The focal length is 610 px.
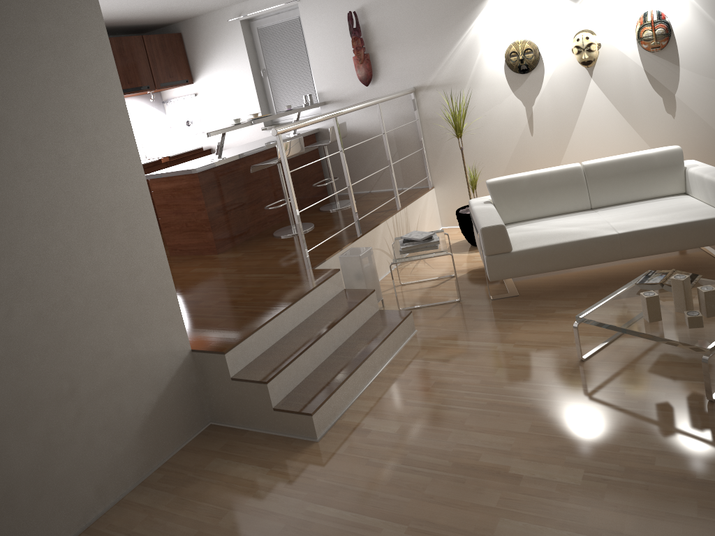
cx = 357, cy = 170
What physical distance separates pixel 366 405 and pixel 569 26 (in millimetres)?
3691

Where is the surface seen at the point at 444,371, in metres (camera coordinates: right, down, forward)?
(0.50, 1.15, 3.50)

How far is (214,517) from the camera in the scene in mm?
2676

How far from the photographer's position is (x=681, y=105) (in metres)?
5.04

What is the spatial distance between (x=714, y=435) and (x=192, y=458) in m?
2.45

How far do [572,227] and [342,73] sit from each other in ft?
10.4

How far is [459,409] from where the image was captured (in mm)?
3100

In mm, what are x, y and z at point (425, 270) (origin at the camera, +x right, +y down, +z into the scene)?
(583, 858, 5234)

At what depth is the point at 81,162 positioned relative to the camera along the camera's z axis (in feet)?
9.66

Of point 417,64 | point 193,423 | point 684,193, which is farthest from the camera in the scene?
point 417,64

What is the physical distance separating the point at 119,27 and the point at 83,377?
16.5ft

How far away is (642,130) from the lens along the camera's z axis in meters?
5.24

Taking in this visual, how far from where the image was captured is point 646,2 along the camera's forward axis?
4988mm

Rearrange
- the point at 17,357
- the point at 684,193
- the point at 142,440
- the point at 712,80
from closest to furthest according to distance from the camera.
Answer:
1. the point at 17,357
2. the point at 142,440
3. the point at 684,193
4. the point at 712,80

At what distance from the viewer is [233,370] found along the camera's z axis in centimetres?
332

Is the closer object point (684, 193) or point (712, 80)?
point (684, 193)

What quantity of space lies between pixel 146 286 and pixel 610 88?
4106mm

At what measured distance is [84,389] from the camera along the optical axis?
9.35ft

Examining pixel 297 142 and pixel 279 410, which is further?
pixel 297 142

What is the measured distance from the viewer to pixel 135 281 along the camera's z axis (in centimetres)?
314

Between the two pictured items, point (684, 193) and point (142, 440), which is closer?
point (142, 440)

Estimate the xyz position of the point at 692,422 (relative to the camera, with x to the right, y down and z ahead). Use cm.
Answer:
(145, 109, 264)

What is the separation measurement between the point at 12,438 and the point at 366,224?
3.26 metres
